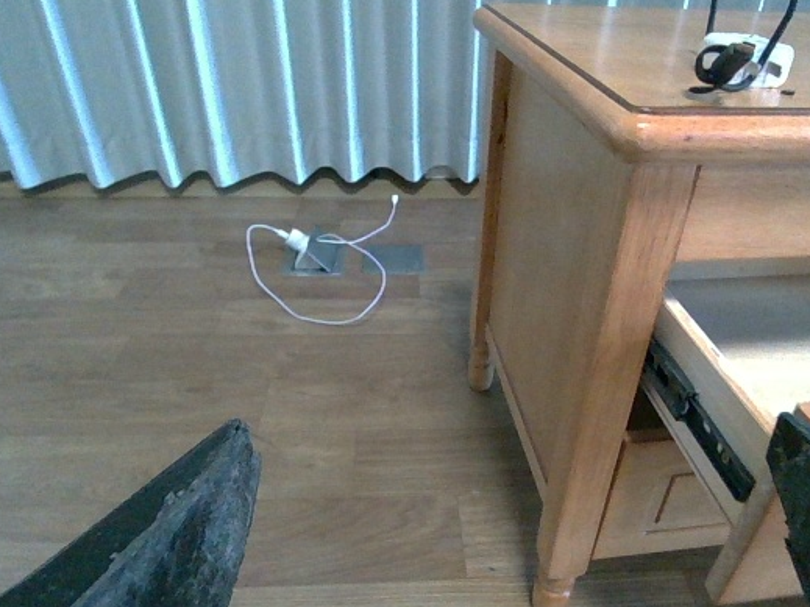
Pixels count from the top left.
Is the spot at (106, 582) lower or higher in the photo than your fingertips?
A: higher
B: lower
B
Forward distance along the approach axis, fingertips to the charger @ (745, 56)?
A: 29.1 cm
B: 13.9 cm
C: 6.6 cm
A
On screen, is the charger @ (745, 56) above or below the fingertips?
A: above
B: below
A
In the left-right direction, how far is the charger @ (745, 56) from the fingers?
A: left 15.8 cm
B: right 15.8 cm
B
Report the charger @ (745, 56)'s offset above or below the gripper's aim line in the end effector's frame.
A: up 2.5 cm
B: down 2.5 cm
A
